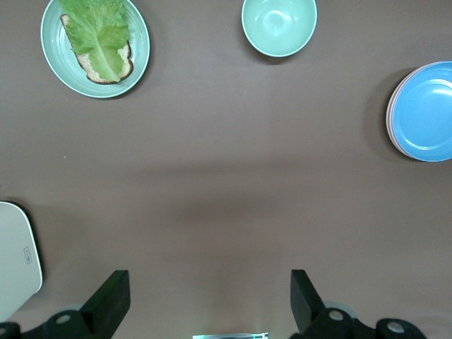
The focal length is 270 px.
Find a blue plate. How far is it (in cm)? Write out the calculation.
Position in the image: (421, 120)
Opposite edges: (421, 70), (421, 159)
Size in pixels = 159 − 70 = 89 px
Real size ≈ 18.4 cm
Depth = focal length × real size ÷ size in pixels = 270 × 18.4 ÷ 89 = 55.8 cm
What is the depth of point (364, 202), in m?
0.62
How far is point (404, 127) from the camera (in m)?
0.57
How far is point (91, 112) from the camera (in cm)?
55.9
